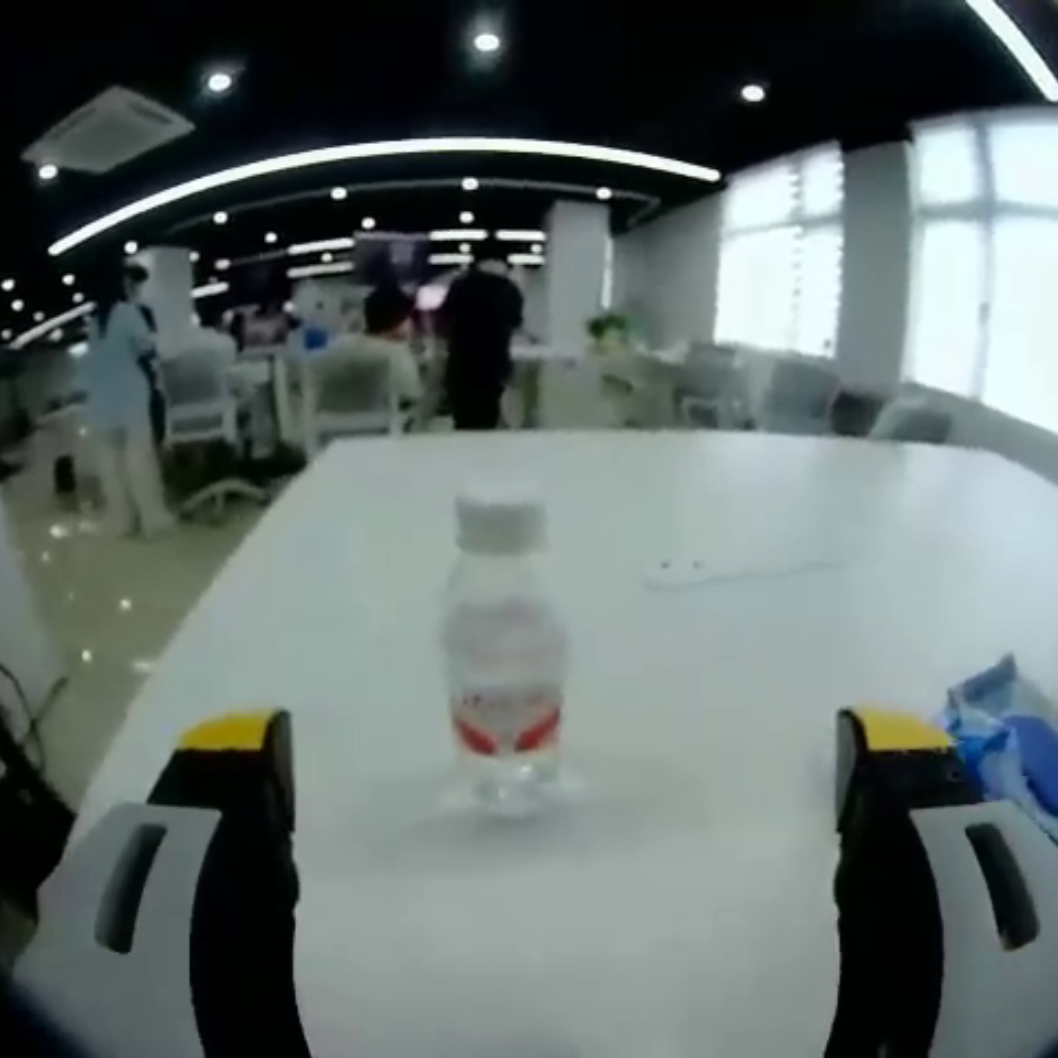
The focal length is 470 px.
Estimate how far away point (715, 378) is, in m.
2.771
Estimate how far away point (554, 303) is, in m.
5.203
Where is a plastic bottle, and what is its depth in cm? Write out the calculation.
Pixel: (505, 638)
Edge pixels: (446, 651), (565, 651)
Apparent size = 565 − 446 = 119 px
Real size ≈ 4.5 cm
Distance from the camera = focal length × real size ÷ apparent size = 470 × 4.5 ÷ 119 = 17.8 cm
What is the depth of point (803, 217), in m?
2.753
